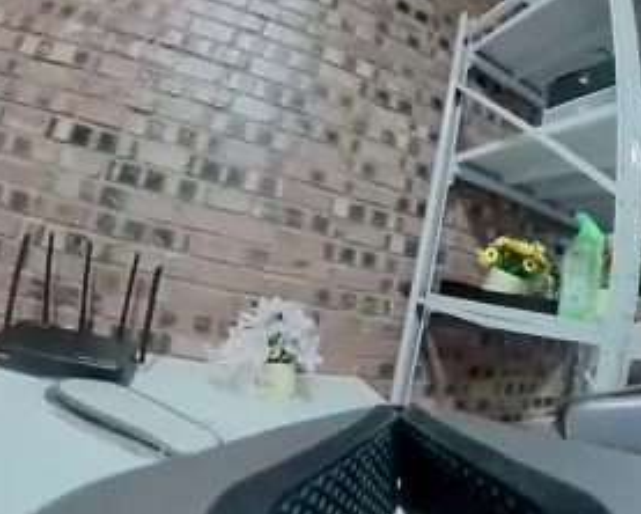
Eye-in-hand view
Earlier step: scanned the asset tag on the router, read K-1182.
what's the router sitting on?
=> A white tabletop
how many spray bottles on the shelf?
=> There is one spray bottle on the shelf.
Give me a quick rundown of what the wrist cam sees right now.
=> A white table stands against a brick-patterned wall, with a black multi-antenna router, a flat white and grey object and a pot of white flowers on it. To the right is a metal shelf holding yellow flowers, a green spray bottle and a dark box higher up. The dark gripper jaws show at the bottom edge.
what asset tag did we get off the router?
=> The router's asset tag was K-1182.
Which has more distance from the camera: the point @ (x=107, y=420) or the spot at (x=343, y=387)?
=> the spot at (x=343, y=387)
